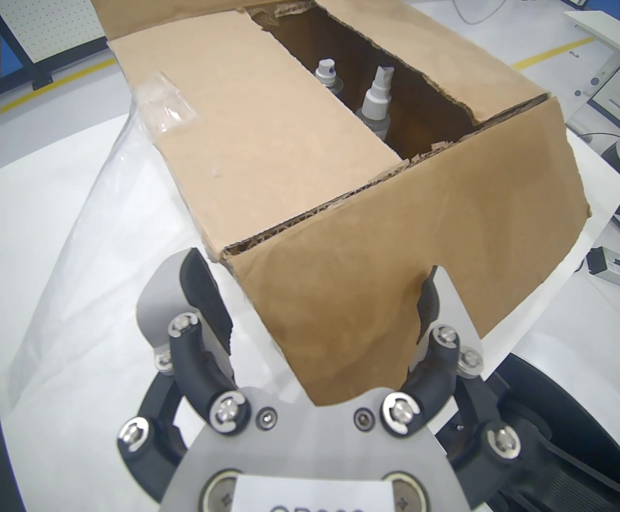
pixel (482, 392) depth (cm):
7.3
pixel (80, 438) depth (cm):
18.8
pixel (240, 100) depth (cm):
14.3
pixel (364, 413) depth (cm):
5.8
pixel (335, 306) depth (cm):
10.8
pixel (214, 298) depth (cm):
10.5
